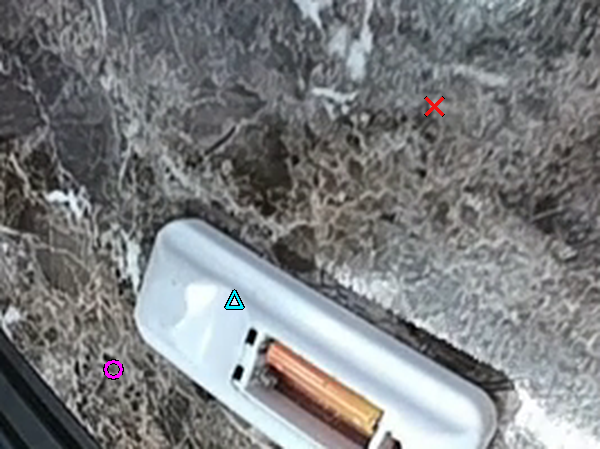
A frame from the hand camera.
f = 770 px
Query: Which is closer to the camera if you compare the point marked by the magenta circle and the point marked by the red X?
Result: The point marked by the red X.
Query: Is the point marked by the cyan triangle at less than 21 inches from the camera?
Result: Yes.
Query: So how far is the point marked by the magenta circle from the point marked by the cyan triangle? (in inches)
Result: Approximately 3.7 inches.
